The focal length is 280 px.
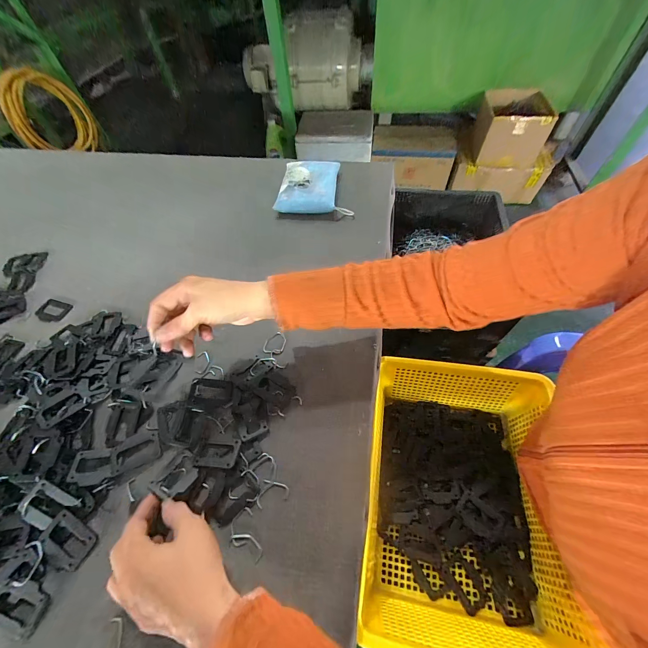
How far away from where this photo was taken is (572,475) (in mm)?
209

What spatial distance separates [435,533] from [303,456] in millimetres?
213

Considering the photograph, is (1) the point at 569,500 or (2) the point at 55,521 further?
(2) the point at 55,521

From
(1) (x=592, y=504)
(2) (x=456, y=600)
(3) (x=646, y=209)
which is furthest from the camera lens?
(2) (x=456, y=600)

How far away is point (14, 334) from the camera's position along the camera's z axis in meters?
0.45

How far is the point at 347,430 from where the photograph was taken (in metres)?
0.34

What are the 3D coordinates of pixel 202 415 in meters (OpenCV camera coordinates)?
(-0.151, 0.114, 0.353)

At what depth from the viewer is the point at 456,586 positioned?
0.35 meters

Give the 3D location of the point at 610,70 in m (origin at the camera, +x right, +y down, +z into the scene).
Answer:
(1.550, -1.366, 1.539)

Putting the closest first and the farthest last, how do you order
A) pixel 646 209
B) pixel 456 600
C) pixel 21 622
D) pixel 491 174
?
pixel 646 209, pixel 21 622, pixel 456 600, pixel 491 174

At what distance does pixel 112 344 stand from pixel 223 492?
27.9 cm

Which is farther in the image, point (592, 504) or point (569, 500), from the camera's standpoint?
point (569, 500)

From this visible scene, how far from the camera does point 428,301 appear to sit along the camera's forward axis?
312mm

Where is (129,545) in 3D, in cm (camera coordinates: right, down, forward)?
(-16.6, 19.0, 24.4)

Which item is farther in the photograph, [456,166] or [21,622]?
[456,166]

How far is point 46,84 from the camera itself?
1.36 metres

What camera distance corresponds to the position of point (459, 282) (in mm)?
280

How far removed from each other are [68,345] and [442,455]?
1.874 ft

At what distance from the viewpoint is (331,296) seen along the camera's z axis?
31.0cm

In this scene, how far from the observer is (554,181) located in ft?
6.01

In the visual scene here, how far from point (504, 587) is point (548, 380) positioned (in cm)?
25.8

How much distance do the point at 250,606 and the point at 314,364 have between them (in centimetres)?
24.1

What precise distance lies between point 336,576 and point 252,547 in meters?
0.09
